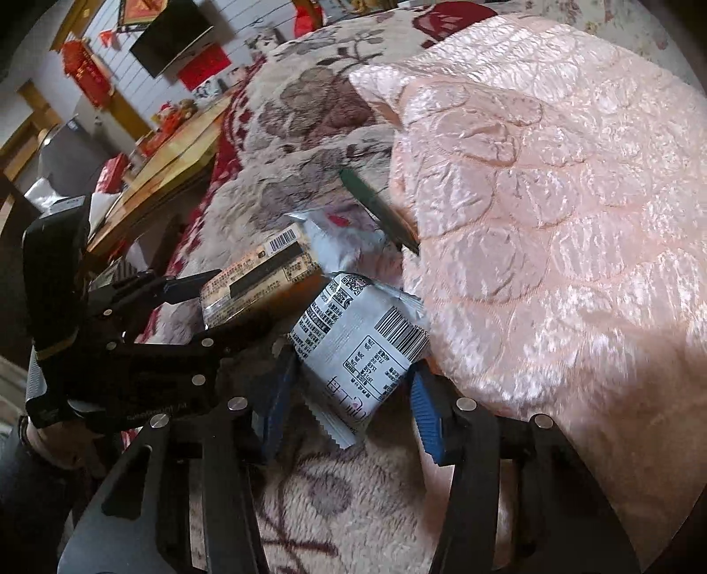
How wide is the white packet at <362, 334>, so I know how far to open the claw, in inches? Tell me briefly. The white packet at <362, 334> is roughly 1.9 in across.
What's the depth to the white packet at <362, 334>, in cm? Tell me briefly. Measured from the camera, the white packet at <362, 334> is 10.3 cm away.
